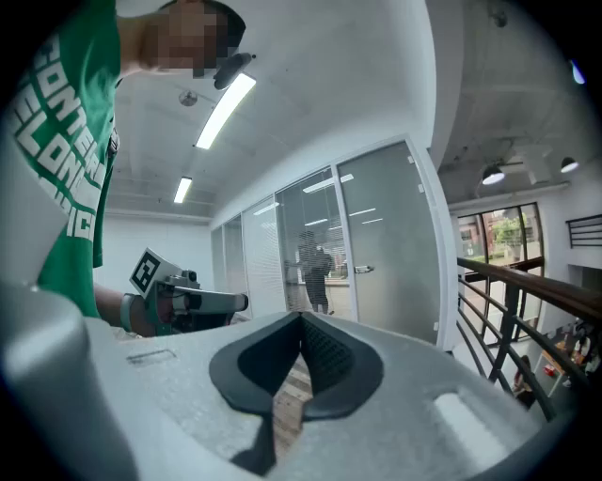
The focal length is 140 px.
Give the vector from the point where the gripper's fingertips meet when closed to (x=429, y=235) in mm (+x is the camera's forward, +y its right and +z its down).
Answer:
(962, 1195, -103)

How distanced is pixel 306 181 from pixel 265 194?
86.3 centimetres

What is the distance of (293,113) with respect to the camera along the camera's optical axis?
194.5 cm

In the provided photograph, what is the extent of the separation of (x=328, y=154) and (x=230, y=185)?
2.76m

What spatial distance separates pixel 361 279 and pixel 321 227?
77.3 cm

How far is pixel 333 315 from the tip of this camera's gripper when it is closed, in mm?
1791

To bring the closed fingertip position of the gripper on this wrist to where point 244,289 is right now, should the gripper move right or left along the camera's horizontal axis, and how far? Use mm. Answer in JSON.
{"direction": "left", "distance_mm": 1228}

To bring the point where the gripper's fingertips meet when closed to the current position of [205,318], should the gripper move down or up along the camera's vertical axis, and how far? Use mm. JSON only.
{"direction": "down", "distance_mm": 76}

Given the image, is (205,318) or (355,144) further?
(355,144)

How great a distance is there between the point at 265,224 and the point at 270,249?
1.425 ft

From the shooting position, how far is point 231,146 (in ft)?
8.00

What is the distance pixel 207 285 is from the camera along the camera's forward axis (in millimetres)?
3817

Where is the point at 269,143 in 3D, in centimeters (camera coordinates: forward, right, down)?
(242.5, -62.9, -189.8)

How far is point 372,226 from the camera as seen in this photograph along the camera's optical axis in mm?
1411

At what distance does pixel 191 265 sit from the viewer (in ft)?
11.80

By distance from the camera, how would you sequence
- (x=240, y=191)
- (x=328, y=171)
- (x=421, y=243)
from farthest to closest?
(x=240, y=191) > (x=328, y=171) > (x=421, y=243)

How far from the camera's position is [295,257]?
6.511 feet

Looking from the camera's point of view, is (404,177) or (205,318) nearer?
(205,318)

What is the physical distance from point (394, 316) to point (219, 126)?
9.460 ft

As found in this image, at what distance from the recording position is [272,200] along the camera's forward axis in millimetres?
2311

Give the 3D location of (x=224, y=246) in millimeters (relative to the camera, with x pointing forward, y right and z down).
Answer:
(3423, -2004, 155)

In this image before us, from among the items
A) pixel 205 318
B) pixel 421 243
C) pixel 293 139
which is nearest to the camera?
pixel 205 318

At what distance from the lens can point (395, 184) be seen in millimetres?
1257

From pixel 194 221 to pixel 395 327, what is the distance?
5355mm

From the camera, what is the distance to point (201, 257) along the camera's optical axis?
12.706 ft

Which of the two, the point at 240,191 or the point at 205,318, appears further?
the point at 240,191

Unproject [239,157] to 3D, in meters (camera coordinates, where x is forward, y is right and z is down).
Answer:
(2.812, -1.413, -1.890)
